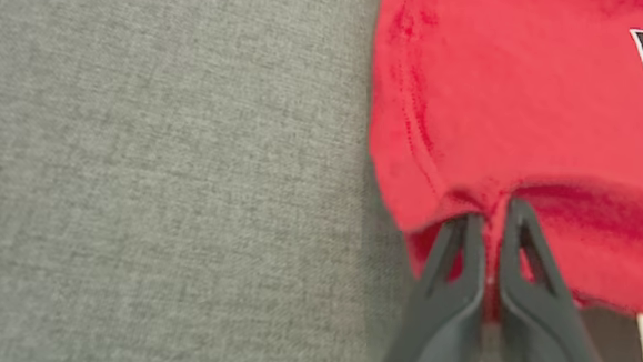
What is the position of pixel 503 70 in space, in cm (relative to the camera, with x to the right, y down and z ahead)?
(6.7, -4.2, 19.6)

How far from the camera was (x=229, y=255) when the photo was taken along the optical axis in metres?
0.140

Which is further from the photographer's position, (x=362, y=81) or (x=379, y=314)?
(x=362, y=81)

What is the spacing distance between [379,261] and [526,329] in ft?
0.258

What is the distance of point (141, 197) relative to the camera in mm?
143

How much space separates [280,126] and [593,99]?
0.417ft

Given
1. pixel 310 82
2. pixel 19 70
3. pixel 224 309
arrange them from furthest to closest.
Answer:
1. pixel 310 82
2. pixel 19 70
3. pixel 224 309

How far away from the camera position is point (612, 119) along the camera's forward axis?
0.649 feet

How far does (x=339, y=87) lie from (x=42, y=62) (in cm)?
7.6

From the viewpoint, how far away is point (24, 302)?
0.412 feet

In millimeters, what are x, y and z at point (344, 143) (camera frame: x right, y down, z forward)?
(7, -11, 166)

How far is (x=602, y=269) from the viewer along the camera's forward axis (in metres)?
0.121

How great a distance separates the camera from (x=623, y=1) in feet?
0.864

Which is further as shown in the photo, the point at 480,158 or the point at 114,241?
the point at 480,158

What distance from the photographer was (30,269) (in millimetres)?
129

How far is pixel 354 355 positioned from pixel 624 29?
22.5cm

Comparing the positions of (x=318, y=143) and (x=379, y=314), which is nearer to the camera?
(x=379, y=314)

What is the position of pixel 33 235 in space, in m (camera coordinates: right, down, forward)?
(-0.059, 0.012, 0.133)

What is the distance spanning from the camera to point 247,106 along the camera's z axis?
165mm

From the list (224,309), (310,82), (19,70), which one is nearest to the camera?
(224,309)

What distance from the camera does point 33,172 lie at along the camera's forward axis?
0.141 metres

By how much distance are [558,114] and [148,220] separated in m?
0.138

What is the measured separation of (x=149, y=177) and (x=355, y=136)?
0.187 ft
